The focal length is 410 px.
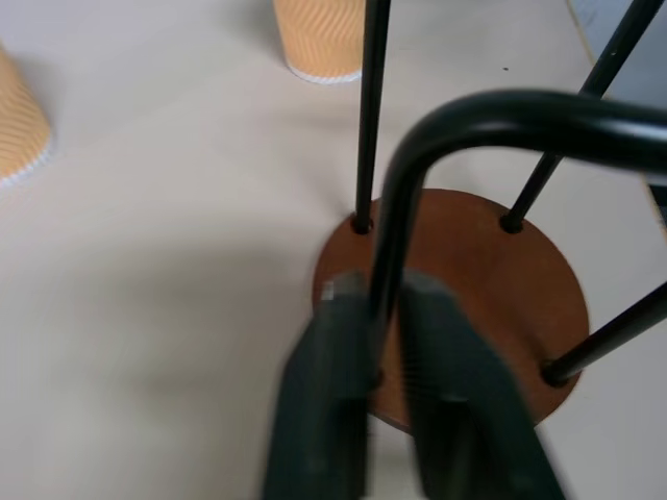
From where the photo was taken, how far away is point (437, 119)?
53 millimetres

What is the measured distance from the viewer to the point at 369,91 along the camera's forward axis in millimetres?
127

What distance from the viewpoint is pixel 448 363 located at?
0.064 meters

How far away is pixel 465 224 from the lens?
0.179 m

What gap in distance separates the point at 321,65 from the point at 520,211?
14.4cm

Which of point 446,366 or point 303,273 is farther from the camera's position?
point 303,273

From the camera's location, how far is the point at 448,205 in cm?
18.4

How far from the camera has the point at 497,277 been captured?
0.166 m

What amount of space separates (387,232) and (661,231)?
19.0cm

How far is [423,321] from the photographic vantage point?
71 millimetres

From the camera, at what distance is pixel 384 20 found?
11.0 centimetres

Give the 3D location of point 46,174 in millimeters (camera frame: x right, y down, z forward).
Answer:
(-152, -41, 215)

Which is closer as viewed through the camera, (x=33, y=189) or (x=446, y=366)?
(x=446, y=366)

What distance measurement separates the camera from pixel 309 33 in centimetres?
22.2

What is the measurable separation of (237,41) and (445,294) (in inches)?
10.19

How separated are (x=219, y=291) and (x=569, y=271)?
0.478 feet

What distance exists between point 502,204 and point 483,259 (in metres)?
0.042

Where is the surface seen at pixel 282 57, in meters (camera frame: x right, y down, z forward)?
(-0.032, -0.125, 0.262)

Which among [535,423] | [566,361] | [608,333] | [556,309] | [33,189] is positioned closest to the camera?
[535,423]

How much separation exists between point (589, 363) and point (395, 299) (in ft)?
0.258

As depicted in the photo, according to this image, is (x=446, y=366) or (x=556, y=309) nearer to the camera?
(x=446, y=366)

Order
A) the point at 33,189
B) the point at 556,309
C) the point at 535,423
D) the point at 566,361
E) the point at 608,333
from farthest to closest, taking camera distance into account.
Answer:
1. the point at 33,189
2. the point at 556,309
3. the point at 566,361
4. the point at 608,333
5. the point at 535,423

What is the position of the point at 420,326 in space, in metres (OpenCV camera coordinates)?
(0.015, 0.013, 0.070)
